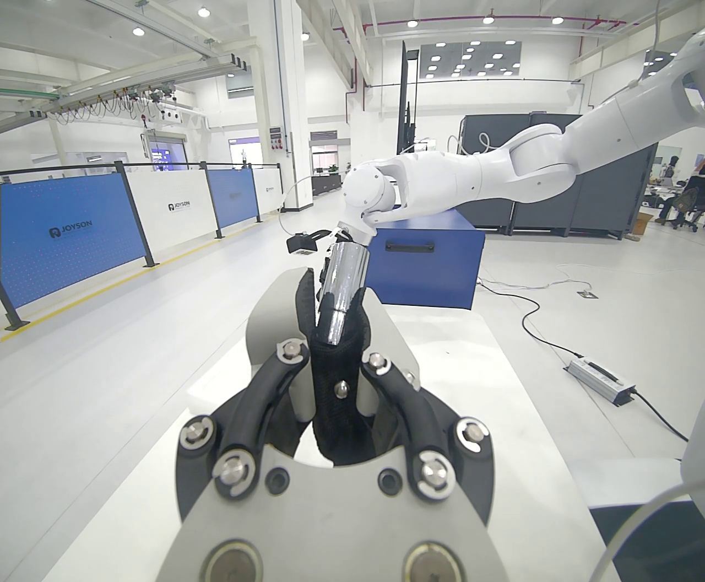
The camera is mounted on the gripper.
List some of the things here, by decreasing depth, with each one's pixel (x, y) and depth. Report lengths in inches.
1. dark gray cabinet: [320, 184], 305.0 in
2. white barrier panel: [267, 182], 230.3 in
3. blue barrier panel: [234, 196], 188.3 in
4. white barrier panel: [174, 208], 138.7 in
5. dark gray cabinet: [607, 199], 131.5 in
6. silver power adapter: [618, 391], 42.8 in
7. blue metal cabinet: [433, 260], 30.3 in

